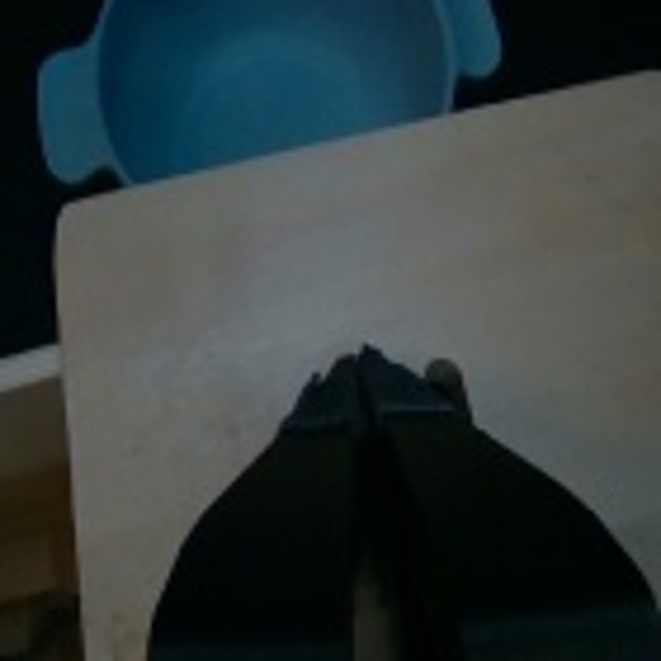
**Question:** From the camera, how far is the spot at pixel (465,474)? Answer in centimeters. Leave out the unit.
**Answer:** 9.8

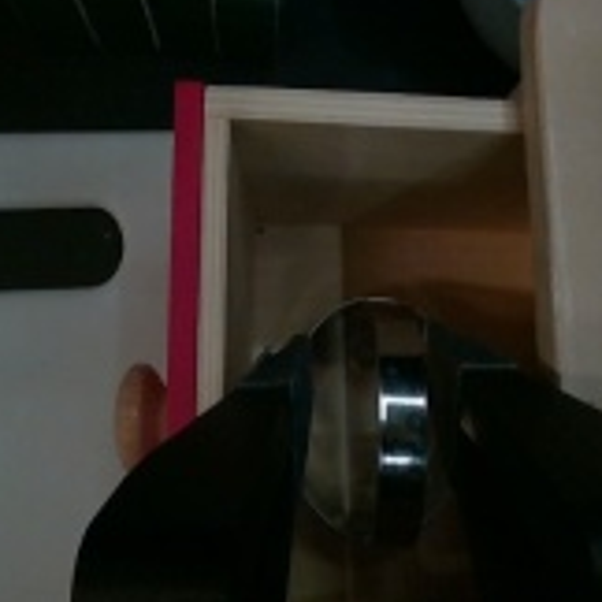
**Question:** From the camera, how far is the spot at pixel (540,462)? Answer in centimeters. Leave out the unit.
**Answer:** 8.2

